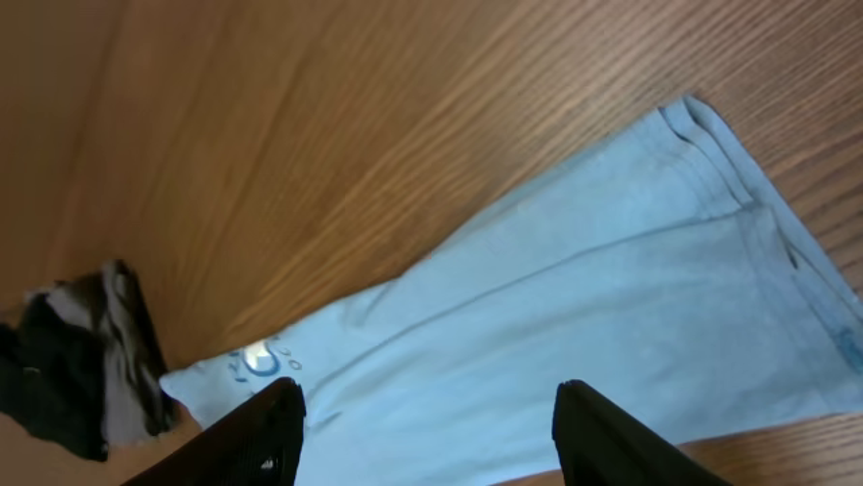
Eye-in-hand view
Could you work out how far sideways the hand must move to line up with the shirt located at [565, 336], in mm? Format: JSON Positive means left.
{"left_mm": -95}

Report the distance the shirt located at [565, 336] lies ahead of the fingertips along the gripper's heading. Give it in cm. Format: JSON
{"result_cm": 17.9}

